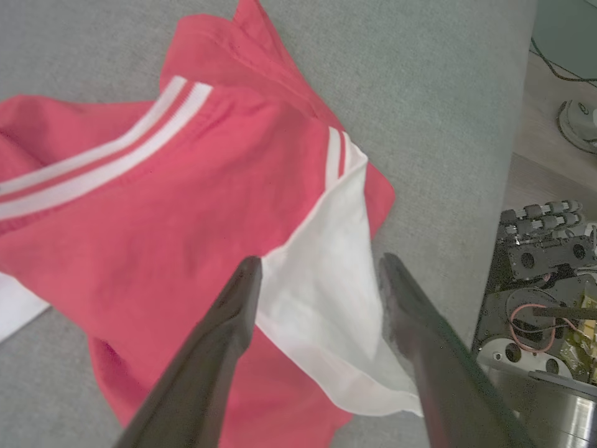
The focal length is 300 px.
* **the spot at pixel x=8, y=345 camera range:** 16.5cm
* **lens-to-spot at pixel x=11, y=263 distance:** 15.7cm
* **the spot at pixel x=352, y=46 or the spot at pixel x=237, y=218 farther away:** The spot at pixel x=352, y=46
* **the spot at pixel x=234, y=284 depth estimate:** 9.1cm
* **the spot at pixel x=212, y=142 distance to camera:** 19.0cm
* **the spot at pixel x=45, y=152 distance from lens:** 18.1cm
